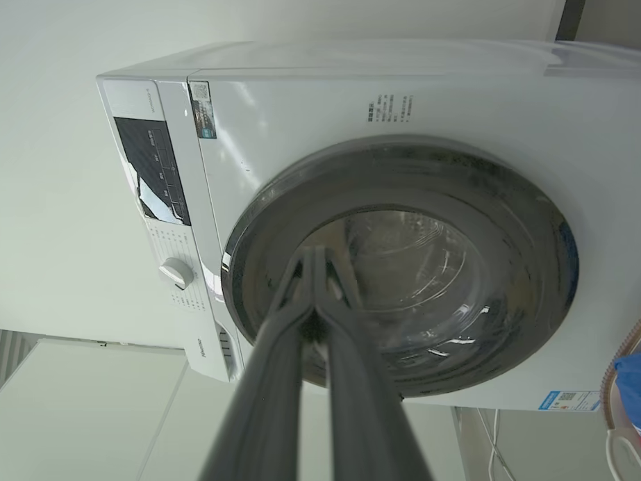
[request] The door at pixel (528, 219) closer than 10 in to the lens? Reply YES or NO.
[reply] NO.
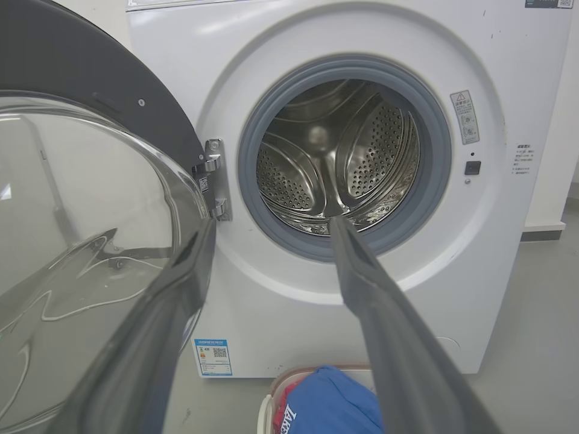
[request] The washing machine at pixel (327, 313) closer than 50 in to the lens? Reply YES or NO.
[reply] YES.
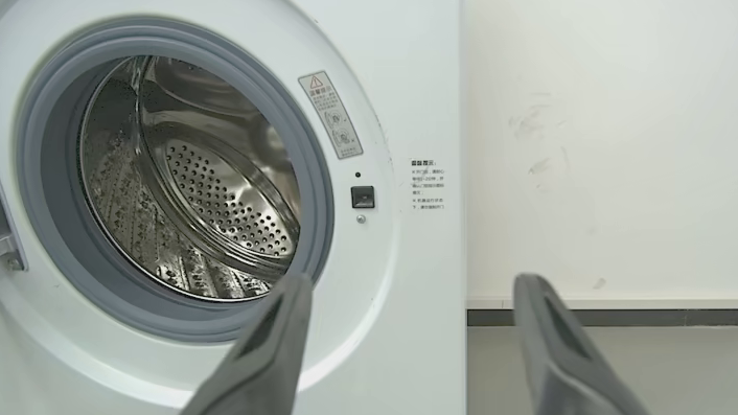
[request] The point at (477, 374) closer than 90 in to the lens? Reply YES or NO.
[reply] YES.
